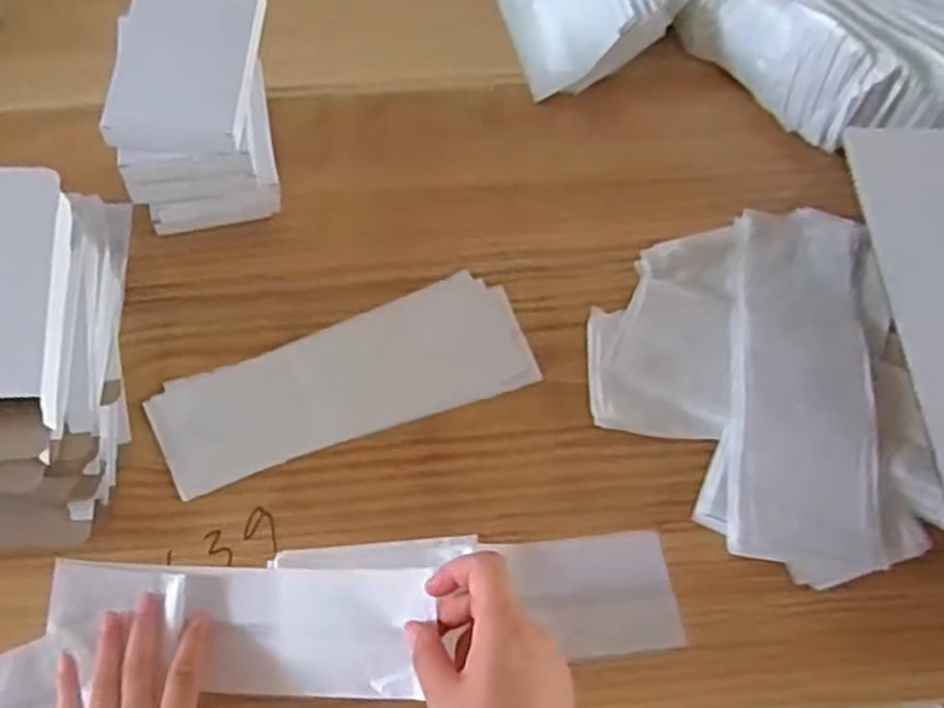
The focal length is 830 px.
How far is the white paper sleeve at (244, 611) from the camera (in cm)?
50.6
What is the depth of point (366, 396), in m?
0.56
